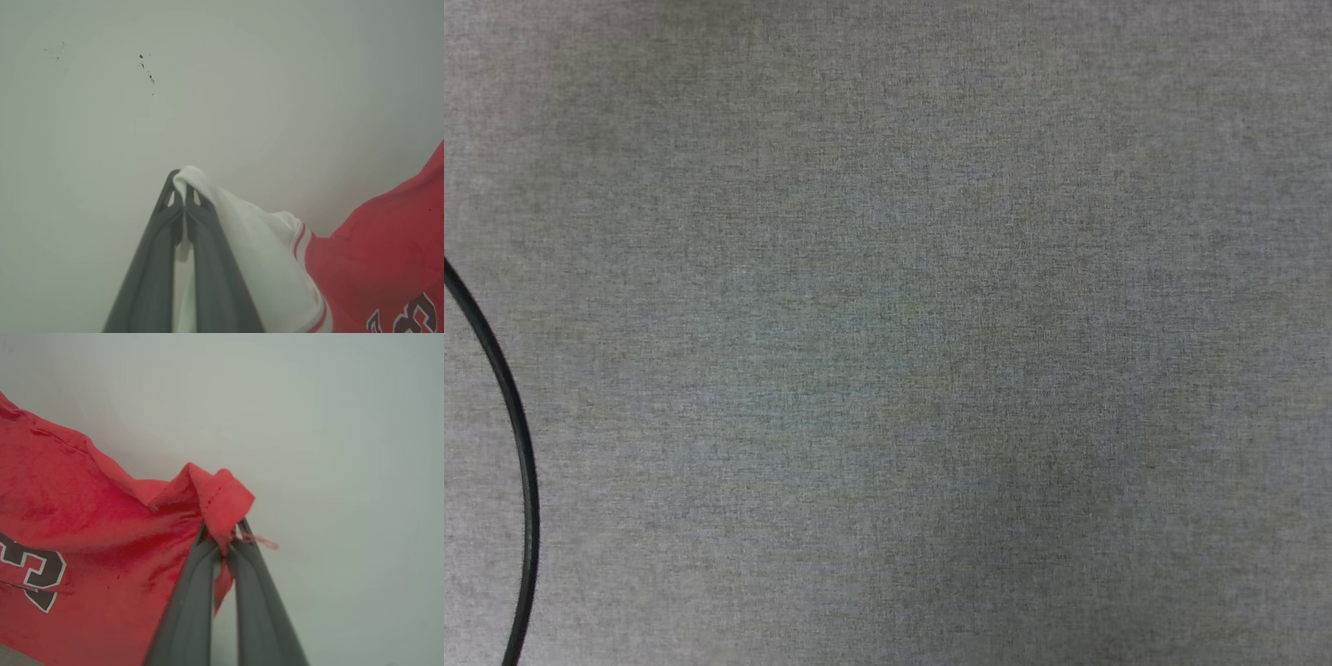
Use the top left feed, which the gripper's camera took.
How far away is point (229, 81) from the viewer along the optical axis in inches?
15.62

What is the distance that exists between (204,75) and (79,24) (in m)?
0.209

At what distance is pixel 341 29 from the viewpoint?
445 millimetres

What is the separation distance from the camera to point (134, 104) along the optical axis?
35.0 cm

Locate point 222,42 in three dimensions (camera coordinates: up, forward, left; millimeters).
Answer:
(214, 384, -2)

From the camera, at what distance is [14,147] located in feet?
0.995

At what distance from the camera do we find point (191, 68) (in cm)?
37.3

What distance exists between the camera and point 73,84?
31.7 centimetres

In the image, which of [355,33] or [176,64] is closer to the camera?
[176,64]

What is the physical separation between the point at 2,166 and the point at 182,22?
0.366 meters

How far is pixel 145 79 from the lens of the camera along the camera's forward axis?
35.2cm

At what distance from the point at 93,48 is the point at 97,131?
5.07 inches

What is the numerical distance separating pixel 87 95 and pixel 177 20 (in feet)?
0.626

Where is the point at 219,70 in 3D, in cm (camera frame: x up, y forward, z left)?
(16.7, 38.9, 0.5)

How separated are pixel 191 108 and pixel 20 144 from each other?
27.6 centimetres

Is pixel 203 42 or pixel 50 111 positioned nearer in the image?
pixel 50 111

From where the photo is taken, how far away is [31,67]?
300 millimetres

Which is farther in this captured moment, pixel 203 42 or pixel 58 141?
pixel 203 42

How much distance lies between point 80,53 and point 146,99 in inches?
4.75

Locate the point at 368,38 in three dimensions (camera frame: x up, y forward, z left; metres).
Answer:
(0.254, 0.461, -0.290)

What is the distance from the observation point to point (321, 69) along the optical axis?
1.468 ft
